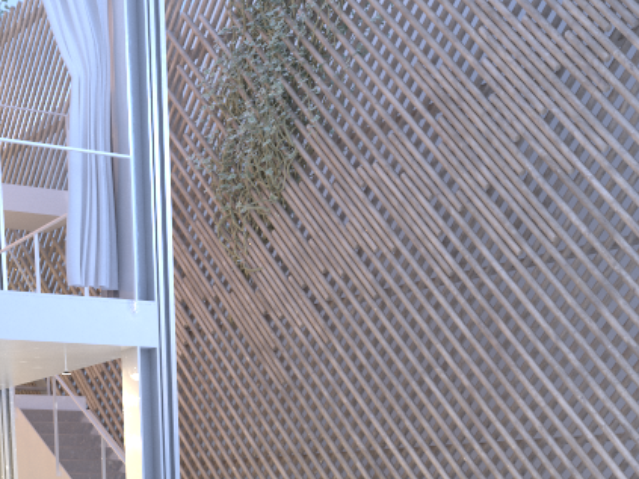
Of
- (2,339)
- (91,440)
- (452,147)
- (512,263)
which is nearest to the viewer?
(2,339)

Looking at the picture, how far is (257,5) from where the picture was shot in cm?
742

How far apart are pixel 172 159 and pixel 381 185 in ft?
6.31

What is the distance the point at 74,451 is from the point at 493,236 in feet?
11.4

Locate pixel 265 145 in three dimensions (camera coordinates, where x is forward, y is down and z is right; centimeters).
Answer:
(724, -45, -29)

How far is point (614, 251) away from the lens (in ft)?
22.9

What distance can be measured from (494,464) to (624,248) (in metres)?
1.09

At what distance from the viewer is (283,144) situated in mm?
7194

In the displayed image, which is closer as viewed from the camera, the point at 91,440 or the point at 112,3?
the point at 112,3

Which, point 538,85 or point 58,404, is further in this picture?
point 58,404

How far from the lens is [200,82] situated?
26.3 feet

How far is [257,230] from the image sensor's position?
739 cm

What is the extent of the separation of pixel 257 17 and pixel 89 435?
9.03 feet

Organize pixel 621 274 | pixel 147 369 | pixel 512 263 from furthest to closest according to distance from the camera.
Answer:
pixel 512 263
pixel 621 274
pixel 147 369

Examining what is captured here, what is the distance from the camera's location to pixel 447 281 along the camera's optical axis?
6116mm

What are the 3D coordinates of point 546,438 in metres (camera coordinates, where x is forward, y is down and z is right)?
(5.50, 0.83, 0.99)

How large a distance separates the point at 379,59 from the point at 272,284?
127 cm

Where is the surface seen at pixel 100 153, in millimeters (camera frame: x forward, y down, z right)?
(4821, -274, -778)

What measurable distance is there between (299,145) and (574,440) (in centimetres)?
244

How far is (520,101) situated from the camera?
591 centimetres

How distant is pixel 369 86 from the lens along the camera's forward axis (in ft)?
22.4

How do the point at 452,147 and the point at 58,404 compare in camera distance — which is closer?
the point at 452,147

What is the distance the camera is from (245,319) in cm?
737
